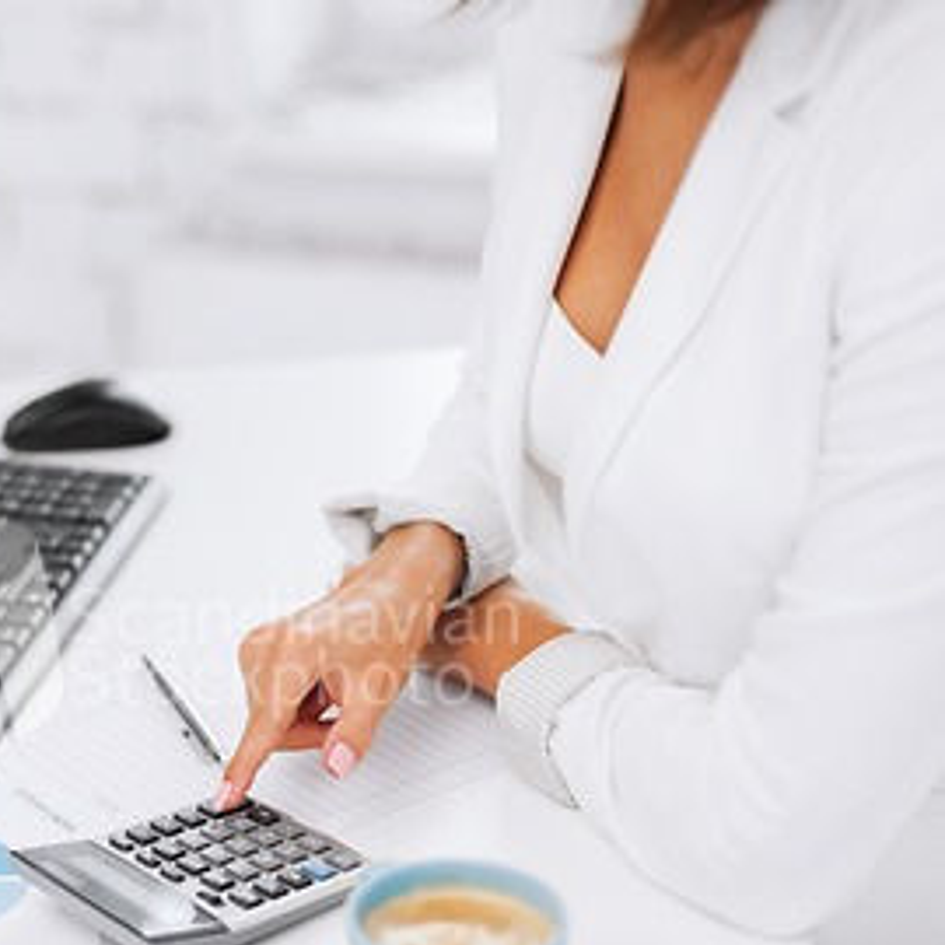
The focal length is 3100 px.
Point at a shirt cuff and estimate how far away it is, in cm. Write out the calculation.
Position in the image: (446, 512)
Endpoints: (327, 509), (516, 547)
Size in the image = sqrt((516 - 327)^2 + (547 - 509)^2) = 193 px
Physical size ≈ 9.2 cm
Distance from the camera = focal length * physical size / size in the image = 3100 * 9.2 / 193 = 147.8 cm
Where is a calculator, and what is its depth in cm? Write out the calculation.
Position in the image: (197, 880)
Endpoints: (22, 876), (365, 866)
Size in the image = sqrt((365 - 22)^2 + (876 - 866)^2) = 343 px
Physical size ≈ 14.0 cm
Distance from the camera = focal length * physical size / size in the image = 3100 * 14.0 / 343 = 126.5 cm
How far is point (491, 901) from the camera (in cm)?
114.7
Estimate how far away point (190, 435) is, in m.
1.763
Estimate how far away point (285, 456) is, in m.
1.719
